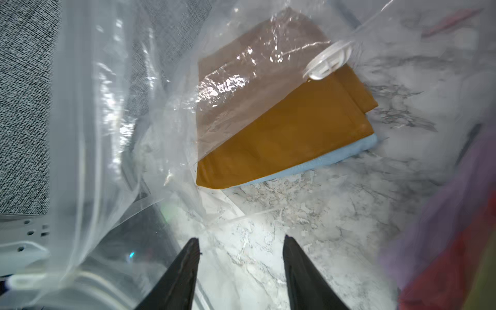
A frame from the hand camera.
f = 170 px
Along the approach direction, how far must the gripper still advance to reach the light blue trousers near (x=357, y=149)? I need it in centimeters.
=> 15.2 centimeters
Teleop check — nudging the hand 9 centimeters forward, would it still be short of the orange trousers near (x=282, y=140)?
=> yes
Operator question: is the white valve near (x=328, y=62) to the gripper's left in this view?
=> no
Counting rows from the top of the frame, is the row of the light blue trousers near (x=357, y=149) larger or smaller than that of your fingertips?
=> smaller
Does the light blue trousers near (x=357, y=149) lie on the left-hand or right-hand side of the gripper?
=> right
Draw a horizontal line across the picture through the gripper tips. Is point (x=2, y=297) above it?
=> no
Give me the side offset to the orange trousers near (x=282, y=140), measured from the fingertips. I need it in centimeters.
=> 6.0 centimeters right
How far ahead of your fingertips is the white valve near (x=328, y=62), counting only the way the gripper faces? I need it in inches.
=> 4.8 inches
